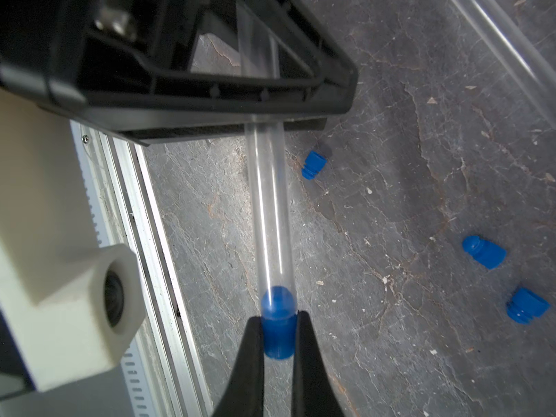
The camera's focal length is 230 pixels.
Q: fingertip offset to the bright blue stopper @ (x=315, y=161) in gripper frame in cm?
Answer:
It needs 3.4cm right, 3.0cm up and 12.5cm forward.
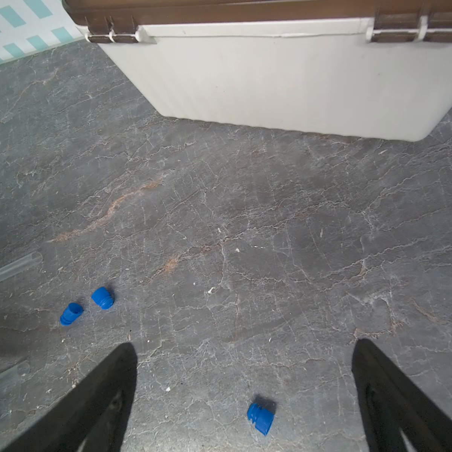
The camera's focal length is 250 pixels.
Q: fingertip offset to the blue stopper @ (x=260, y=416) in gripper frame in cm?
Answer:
It needs 1.5cm right, 14.3cm down and 5.7cm forward.
